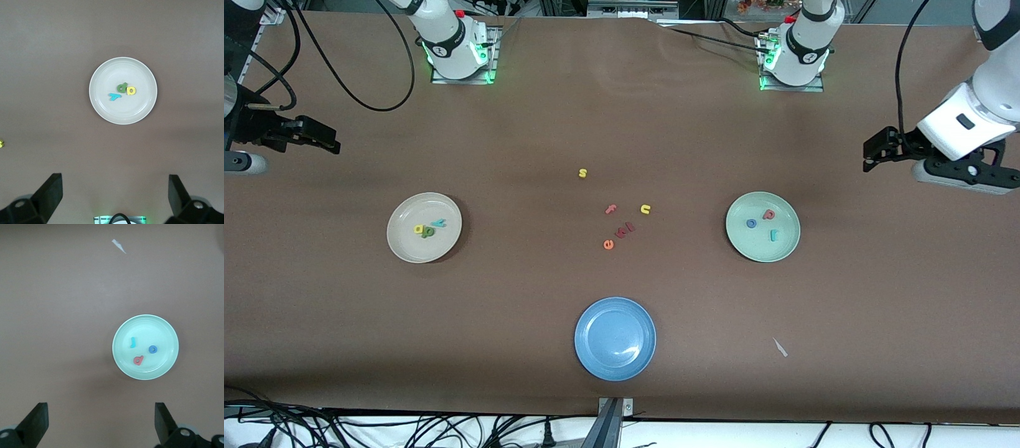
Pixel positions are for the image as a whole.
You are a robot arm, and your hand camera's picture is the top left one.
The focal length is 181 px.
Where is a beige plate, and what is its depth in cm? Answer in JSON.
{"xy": [102, 105], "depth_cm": 55.2}
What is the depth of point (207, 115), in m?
0.569
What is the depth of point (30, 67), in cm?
53.0
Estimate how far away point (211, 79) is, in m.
0.541
